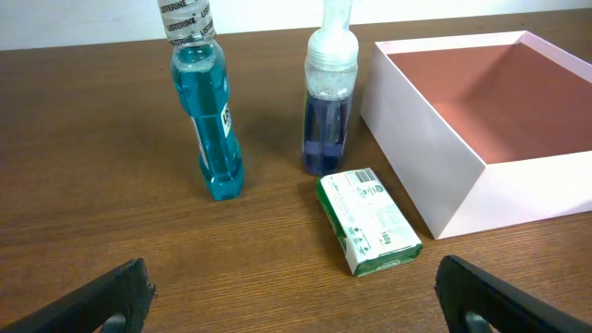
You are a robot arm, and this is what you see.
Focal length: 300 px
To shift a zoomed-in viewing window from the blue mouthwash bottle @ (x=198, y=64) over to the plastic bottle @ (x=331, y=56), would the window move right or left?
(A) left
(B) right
(B)
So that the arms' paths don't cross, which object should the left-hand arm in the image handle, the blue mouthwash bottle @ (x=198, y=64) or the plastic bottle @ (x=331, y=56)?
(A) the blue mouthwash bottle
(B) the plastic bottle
(A)
